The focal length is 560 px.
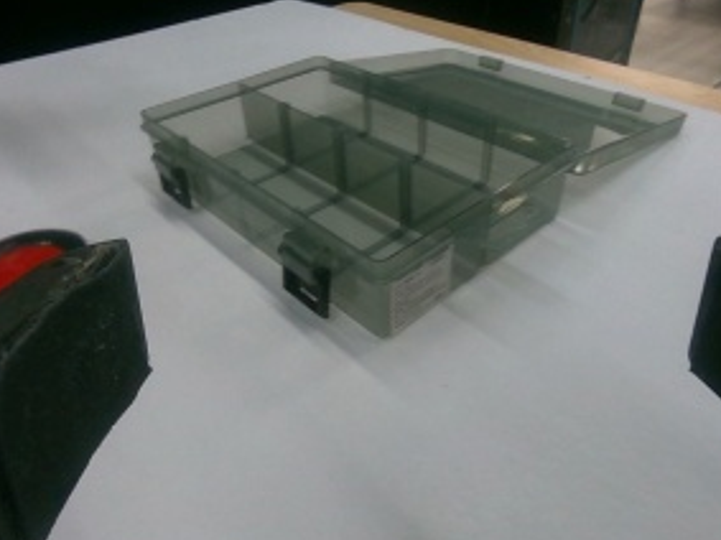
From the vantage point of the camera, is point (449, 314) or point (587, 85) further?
point (587, 85)

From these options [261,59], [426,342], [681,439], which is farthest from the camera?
[261,59]

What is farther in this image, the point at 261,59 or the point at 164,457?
the point at 261,59

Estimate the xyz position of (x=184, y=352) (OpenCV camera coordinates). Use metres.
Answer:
(-0.070, 0.033, 0.224)

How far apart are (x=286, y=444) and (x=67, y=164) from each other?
26.7cm

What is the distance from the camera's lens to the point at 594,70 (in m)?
0.50

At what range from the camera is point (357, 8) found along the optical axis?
2.247ft

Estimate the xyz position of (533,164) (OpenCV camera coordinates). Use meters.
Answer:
(0.090, -0.055, 0.284)

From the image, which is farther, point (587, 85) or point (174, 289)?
point (587, 85)

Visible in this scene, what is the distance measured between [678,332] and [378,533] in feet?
0.47

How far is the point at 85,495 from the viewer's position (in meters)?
0.18

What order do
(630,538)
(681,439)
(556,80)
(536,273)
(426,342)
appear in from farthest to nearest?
1. (556,80)
2. (536,273)
3. (426,342)
4. (681,439)
5. (630,538)

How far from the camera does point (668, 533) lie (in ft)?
0.51

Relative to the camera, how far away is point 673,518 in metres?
0.16

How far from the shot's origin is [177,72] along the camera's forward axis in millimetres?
486

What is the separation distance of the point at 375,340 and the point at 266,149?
7.13 inches

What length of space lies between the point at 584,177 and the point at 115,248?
0.951 ft

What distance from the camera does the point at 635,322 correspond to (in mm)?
223

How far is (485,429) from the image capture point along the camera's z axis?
0.19m

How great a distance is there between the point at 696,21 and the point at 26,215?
3.44 m

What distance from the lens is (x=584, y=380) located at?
20.1 cm

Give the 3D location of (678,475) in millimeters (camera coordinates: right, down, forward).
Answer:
(99, 64, 169)

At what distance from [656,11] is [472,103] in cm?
333.0
